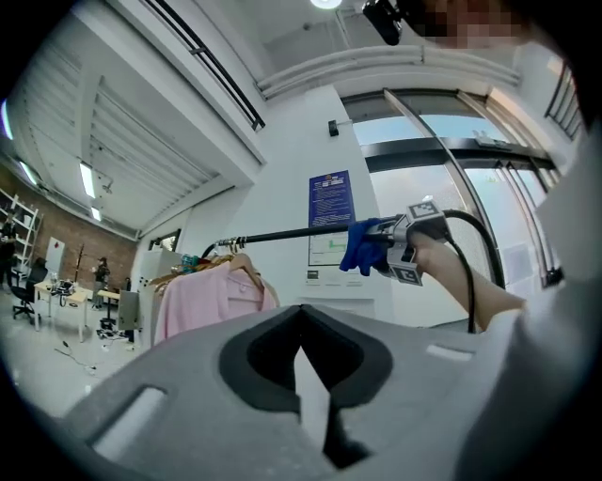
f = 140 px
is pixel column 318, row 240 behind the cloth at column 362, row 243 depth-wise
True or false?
True.
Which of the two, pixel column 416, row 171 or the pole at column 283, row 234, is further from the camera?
Pixel column 416, row 171.
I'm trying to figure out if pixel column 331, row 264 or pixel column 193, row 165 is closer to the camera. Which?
Pixel column 331, row 264.
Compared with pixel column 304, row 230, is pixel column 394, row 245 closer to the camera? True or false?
True.
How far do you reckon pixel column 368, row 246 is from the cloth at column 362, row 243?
0.014 metres.
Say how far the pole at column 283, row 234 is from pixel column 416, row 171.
1.508 metres.
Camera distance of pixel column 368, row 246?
0.299 metres.
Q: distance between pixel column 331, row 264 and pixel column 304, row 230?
0.422 metres.
